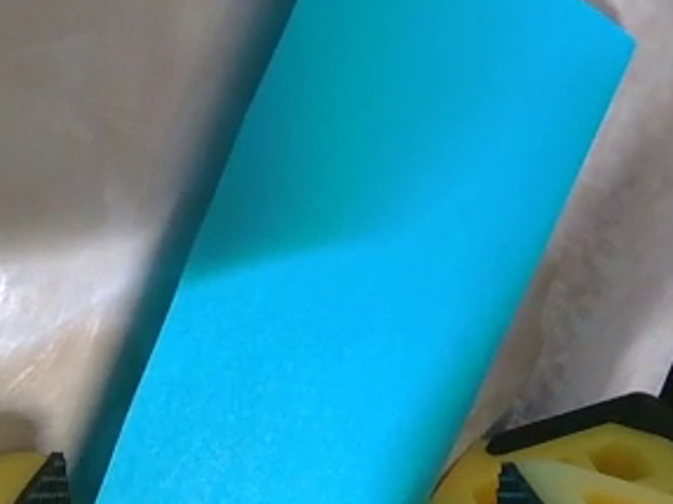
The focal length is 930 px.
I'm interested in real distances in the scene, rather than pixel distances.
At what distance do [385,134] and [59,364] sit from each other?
0.047 metres

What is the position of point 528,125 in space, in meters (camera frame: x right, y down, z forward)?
(0.028, -0.019, 0.137)

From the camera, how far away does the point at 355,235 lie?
116 millimetres

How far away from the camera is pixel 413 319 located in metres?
0.137

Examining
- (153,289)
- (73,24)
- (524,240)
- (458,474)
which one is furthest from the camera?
(458,474)

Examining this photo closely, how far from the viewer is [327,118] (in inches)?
4.03

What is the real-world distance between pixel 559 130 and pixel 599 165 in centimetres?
3.5

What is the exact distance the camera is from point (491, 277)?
0.496 feet

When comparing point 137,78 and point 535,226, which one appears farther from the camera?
point 535,226

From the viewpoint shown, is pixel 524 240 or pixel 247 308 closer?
pixel 247 308

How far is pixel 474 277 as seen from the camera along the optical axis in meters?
0.146

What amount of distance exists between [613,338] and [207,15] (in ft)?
0.578

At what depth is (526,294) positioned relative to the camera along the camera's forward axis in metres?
0.176

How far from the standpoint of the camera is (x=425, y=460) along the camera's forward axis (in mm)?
165

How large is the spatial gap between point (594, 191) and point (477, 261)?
0.158 ft

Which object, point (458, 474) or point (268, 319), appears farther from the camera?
point (458, 474)

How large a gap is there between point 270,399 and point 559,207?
67 mm

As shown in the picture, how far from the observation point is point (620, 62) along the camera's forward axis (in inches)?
5.99

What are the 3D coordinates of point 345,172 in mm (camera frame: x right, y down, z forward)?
(1, -10, 109)

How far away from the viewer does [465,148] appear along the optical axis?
0.127 metres

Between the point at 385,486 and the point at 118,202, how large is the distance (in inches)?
3.38

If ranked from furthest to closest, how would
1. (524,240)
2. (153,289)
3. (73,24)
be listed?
(524,240) > (153,289) > (73,24)

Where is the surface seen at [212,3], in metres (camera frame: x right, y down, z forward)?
(-0.012, -0.023, 0.084)
